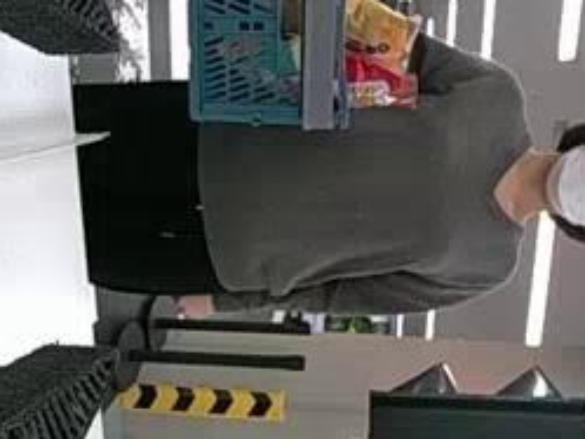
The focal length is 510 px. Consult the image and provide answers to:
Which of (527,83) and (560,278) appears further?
(527,83)

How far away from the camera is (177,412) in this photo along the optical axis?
2.502 meters

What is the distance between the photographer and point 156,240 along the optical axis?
0.872 m

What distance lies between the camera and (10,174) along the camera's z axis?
0.496 metres

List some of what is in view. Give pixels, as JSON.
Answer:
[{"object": "crate", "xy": [250, 26]}]

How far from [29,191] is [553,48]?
14.519 feet

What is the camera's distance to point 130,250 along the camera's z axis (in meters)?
0.881

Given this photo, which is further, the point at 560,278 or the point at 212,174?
the point at 560,278

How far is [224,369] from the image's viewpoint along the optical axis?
276.6cm

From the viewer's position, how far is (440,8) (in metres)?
8.676

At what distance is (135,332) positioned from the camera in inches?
101.98

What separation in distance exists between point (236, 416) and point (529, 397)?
1.349 m

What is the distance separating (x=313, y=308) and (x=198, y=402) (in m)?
1.756

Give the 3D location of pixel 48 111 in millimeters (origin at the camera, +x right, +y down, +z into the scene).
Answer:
(-267, -119, 559)

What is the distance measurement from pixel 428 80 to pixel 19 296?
672mm

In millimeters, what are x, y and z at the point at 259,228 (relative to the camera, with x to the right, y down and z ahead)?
(-53, 15, 839)

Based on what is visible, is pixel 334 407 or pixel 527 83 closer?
pixel 334 407

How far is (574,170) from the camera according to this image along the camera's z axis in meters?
0.820
